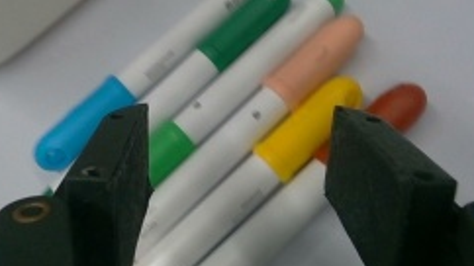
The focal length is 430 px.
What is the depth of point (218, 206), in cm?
15.4
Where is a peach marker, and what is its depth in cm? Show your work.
Position in the image: (302, 63)
Edge pixels: (229, 119), (253, 145)
Apparent size = sqrt((253 - 229)**2 + (145 - 119)**2) = 35 px
Real size ~ 1.3 cm
Depth = focal length * real size / apparent size = 430 * 1.3 / 35 = 16.0 cm
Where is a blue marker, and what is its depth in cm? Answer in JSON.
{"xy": [106, 100], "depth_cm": 17.6}
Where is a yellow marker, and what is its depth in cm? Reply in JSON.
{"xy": [273, 155], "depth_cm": 15.6}
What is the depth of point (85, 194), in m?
0.07
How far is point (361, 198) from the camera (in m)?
0.09
